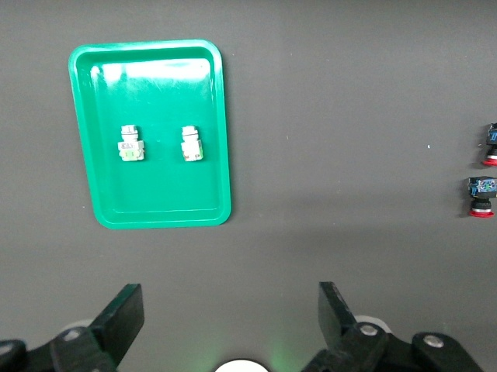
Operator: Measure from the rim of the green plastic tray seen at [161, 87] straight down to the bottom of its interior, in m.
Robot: About 0.029 m.
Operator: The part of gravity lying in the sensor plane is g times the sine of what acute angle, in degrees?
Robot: About 13°.
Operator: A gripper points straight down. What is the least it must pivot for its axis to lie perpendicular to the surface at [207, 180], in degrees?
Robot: About 1°.
